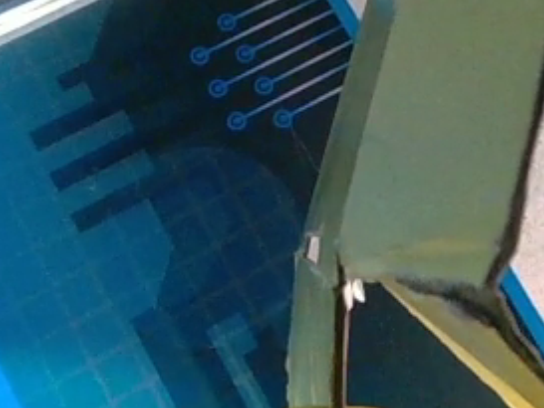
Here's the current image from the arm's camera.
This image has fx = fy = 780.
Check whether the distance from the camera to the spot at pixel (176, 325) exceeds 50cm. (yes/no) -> Yes.
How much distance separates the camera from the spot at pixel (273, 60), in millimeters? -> The spot at pixel (273, 60) sits about 742mm away.
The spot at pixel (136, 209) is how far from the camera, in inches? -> 28.0in or so.
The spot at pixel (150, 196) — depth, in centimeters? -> Somewhere near 71.4cm.
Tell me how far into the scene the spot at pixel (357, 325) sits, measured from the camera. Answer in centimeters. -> The camera is 69.5cm from the spot at pixel (357, 325).
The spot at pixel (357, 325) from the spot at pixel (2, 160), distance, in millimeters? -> Roughly 350mm in a straight line.
